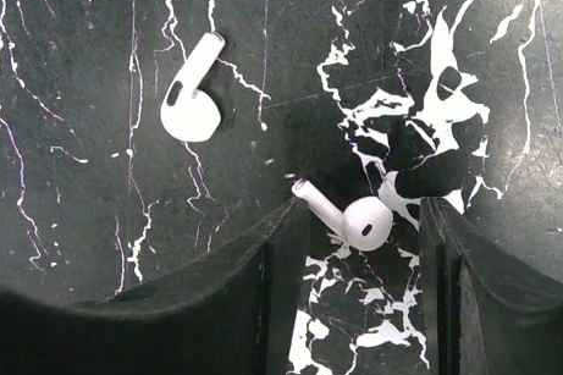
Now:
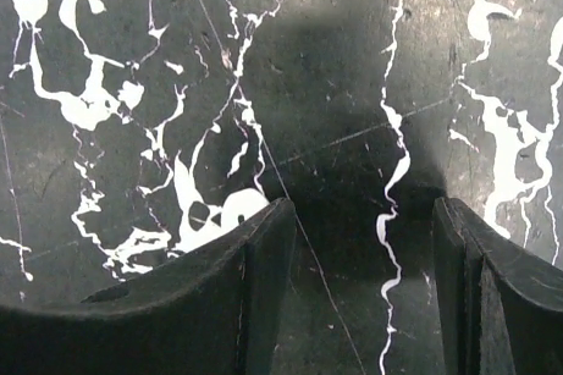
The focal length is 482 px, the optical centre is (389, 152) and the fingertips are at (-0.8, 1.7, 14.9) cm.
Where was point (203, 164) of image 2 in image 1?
[467, 25]
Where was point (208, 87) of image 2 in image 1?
out of view
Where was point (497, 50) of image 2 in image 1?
out of view
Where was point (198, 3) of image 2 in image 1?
out of view
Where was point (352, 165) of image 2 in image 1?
out of view
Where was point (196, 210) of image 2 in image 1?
[447, 76]
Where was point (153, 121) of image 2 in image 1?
out of view
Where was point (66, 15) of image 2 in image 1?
out of view
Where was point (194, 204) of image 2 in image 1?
[447, 70]
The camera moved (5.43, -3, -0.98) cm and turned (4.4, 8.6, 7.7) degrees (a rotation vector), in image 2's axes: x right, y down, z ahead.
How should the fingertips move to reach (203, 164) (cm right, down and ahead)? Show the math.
In image 1: (467, 25)
Lens distortion: small
Without the rotation = (467, 25) rotated by (-4.4, -8.6, -7.7) degrees = (379, 61)
Parallax in x = 379 - 203 = 176 px
Pixels from centre = 379 - 389 = -10 px
Depth = (focal length * move right - pixels from centre * move ahead) / parallax = (482 * 5.43 - (-10) * (-0.98)) / 176 = (2617.26 - 9.8) / 176 = 2607.46 / 176 = 14.8 cm
Right of the camera = (x - centre x) * depth / focal length = (203 - 389) * 14.8 / 482 = -5.7 cm
Down from the camera = (y - centre y) * depth / focal length = (164 - 152) * 14.8 / 482 = 0.4 cm
From the fingertips = (right, down, depth) - fingertips = (-5.7, 0.4, 14.8) - (-0.8, 1.7, 14.9) = (-4.9, -1.3, -0.1) cm
Would the fingertips close on that exact spot? maybe
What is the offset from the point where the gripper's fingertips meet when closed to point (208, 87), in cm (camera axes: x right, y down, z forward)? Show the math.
In image 1: out of view, so can't triangulate
Estimated depth: about 14.2 cm
Right of the camera = (x - centre x) * depth / focal length = (208 - 389) * 14.2 / 482 = -5.3 cm
Down from the camera = (y - centre y) * depth / focal length = (87 - 152) * 14.2 / 482 = -1.9 cm
From the fingertips = (right, down, depth) - fingertips = (-5.3, -1.9, 14.2) - (-0.8, 1.7, 14.9) = (-4.5, -3.6, -0.7) cm
Would the fingertips close on that exact spot? no
